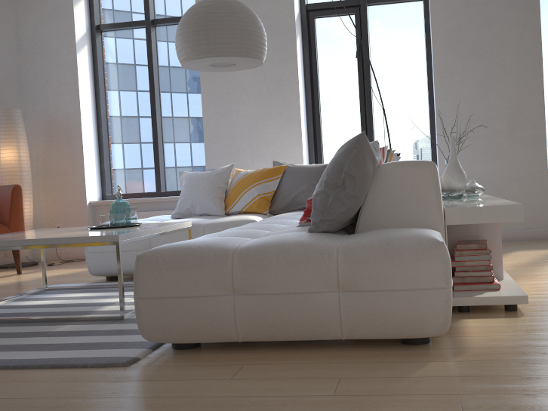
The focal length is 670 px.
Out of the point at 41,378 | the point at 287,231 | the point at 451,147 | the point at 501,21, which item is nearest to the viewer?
the point at 41,378

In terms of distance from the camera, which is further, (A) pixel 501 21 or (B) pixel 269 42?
(B) pixel 269 42

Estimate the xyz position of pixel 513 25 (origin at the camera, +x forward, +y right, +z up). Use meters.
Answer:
(6.09, 2.23, 1.68)

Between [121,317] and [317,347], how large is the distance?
125cm

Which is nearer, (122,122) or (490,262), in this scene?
(490,262)

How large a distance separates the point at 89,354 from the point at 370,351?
113 centimetres

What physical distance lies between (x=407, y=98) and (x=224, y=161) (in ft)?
6.47

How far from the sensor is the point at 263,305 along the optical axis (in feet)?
8.48

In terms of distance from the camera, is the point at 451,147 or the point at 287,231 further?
the point at 451,147

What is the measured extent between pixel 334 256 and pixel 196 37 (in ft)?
7.09

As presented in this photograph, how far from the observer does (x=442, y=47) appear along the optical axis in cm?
624

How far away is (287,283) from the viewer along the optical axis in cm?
256

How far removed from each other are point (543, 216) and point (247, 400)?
4.84 meters

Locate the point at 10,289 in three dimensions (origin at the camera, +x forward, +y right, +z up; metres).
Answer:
(5.03, -1.92, -0.62)

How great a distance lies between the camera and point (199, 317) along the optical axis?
2.64 m

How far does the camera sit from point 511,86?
6119 mm

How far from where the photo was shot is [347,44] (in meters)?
6.89

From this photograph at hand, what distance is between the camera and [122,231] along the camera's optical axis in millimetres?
3695

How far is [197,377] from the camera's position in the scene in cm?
234

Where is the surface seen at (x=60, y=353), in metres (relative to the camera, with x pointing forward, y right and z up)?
(2.80, -0.87, -0.61)

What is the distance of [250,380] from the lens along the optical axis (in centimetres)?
225

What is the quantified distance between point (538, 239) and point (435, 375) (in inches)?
174

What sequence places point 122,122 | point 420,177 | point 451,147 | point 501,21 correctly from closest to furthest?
point 420,177 → point 451,147 → point 501,21 → point 122,122
